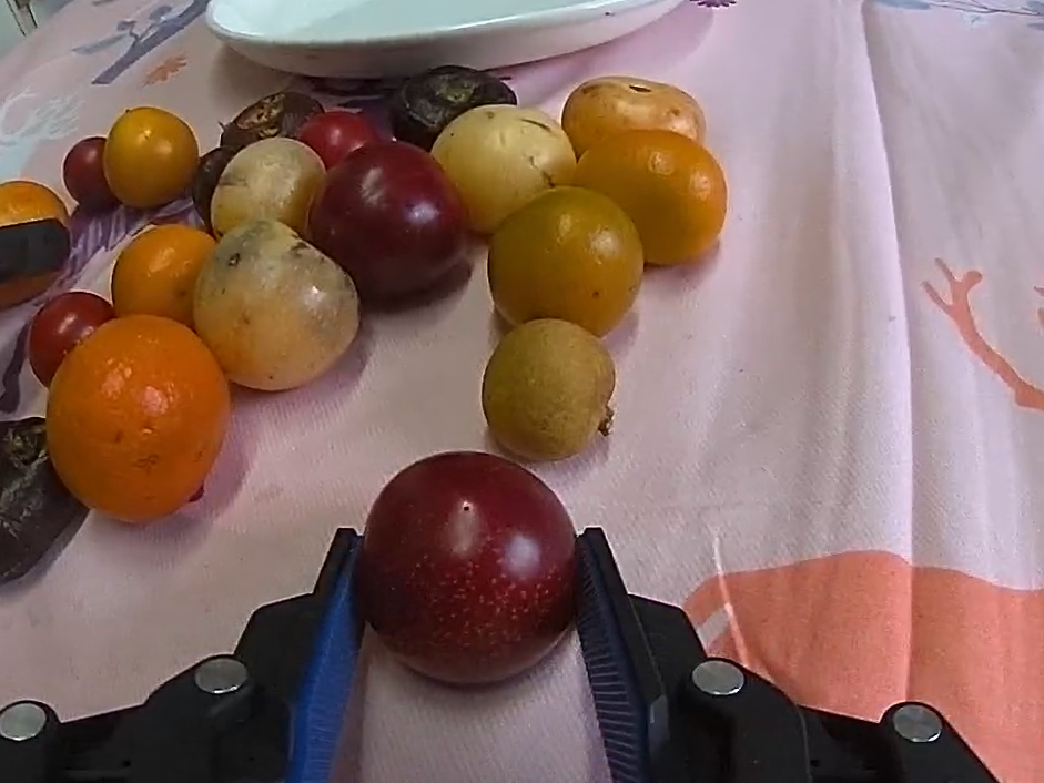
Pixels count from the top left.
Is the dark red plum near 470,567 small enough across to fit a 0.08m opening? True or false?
True.
